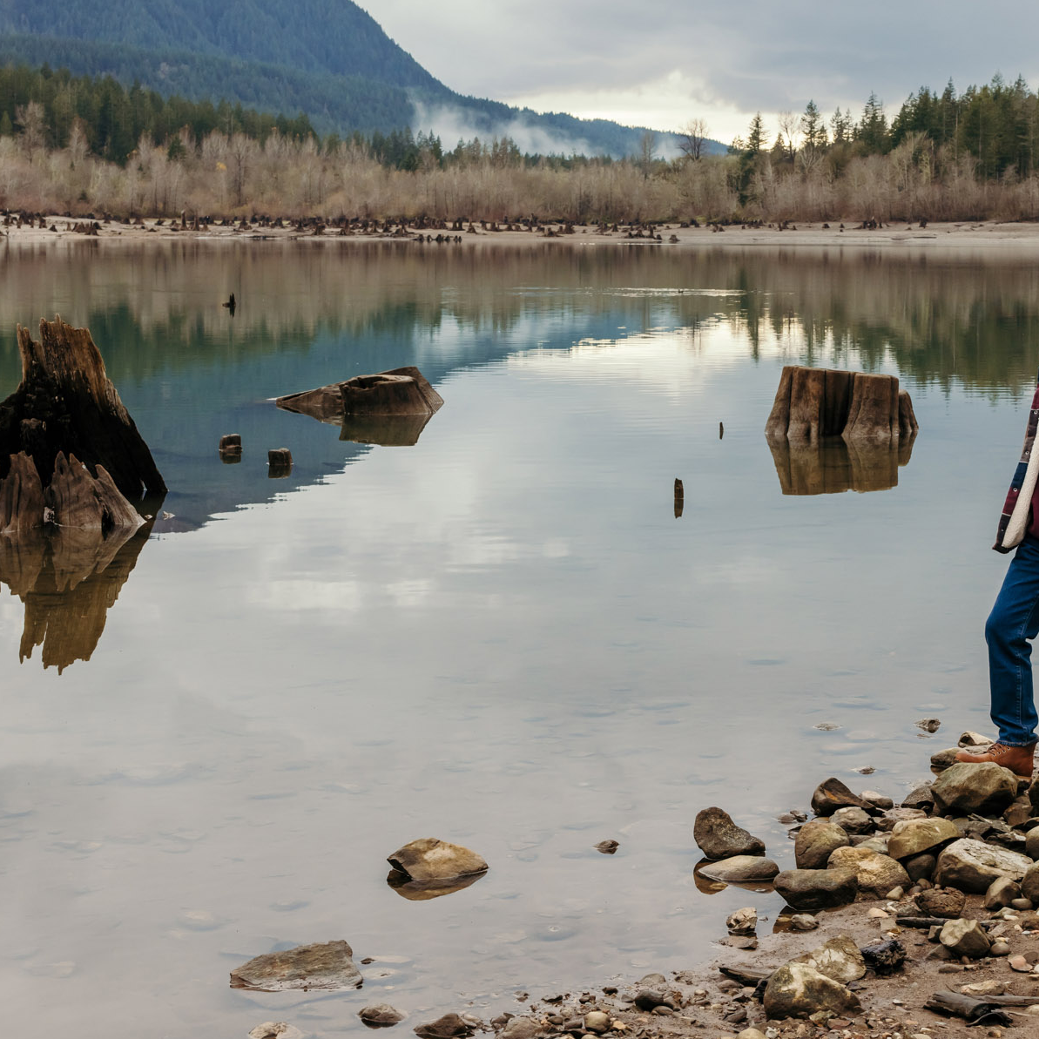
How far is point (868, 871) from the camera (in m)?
6.918
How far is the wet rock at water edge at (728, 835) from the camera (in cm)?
740.6
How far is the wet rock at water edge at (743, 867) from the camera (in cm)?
710.9
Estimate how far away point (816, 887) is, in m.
6.805
